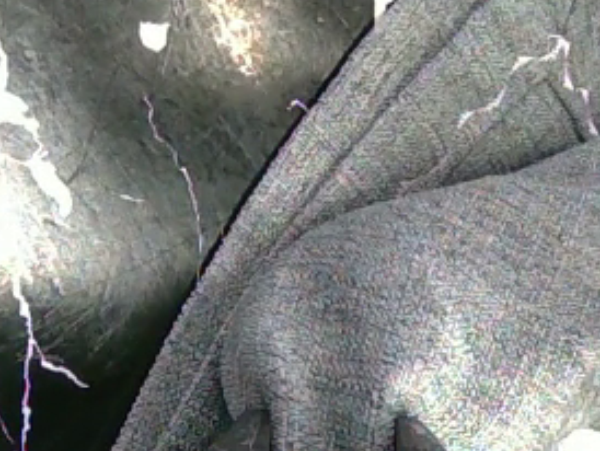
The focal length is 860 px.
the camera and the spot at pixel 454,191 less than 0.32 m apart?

Yes

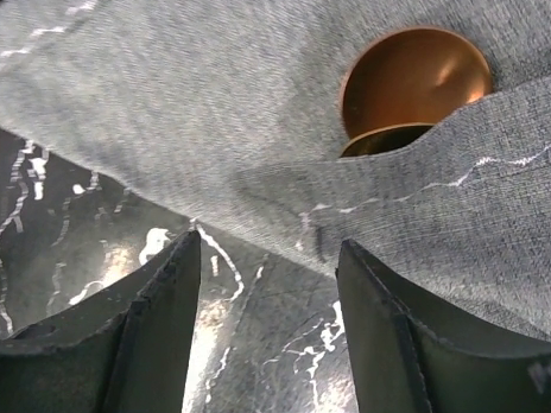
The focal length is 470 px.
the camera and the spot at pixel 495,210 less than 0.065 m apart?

No

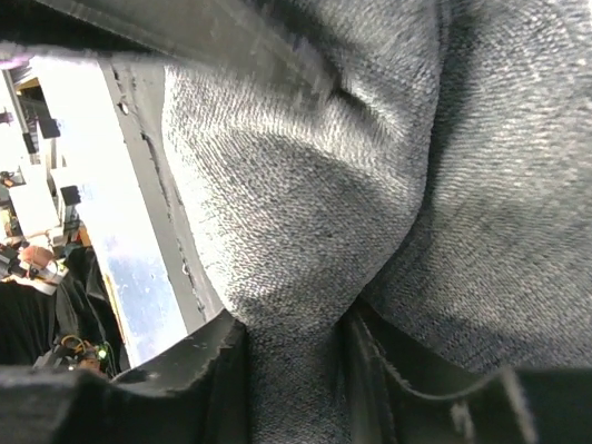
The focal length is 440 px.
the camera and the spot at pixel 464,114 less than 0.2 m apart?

Yes

